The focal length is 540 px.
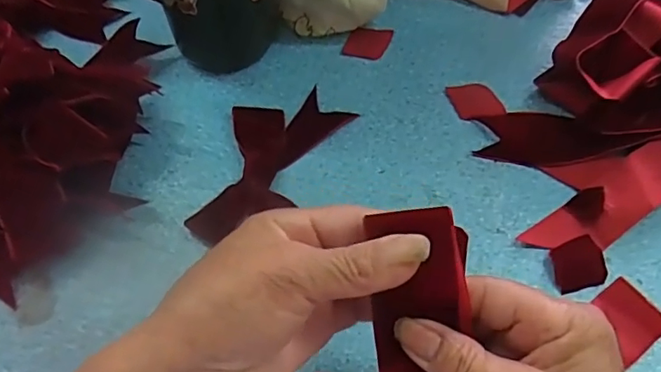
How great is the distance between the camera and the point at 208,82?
17.27 inches

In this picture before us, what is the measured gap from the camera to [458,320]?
236 mm

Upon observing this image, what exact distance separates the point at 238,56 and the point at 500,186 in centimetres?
22.7

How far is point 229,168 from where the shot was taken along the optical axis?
39.3cm

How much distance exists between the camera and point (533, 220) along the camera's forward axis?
36.2 cm

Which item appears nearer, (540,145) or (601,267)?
(601,267)

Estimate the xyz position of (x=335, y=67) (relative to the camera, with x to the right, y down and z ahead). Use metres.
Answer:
(0.004, -0.096, 0.441)

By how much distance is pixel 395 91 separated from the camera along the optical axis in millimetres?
424

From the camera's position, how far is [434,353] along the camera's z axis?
0.23 metres

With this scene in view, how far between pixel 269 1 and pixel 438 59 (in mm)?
143

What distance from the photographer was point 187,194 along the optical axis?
0.39 m

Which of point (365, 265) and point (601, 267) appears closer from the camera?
point (365, 265)

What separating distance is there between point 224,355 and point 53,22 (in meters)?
0.40

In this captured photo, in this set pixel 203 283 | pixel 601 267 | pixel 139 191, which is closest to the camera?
pixel 203 283

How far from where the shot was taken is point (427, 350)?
22.9cm

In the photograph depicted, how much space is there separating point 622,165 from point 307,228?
24.9 centimetres

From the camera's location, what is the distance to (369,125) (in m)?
0.41

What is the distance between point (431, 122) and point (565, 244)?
12.8cm

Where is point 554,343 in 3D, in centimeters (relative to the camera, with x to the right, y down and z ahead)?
(8.9, 6.2, 21.6)

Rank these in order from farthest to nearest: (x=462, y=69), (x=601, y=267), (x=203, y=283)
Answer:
(x=462, y=69)
(x=601, y=267)
(x=203, y=283)

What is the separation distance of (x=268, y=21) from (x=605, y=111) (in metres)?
0.26

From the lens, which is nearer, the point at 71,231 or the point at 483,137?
the point at 71,231

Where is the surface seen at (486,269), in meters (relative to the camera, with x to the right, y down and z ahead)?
(0.100, 0.054, 0.348)
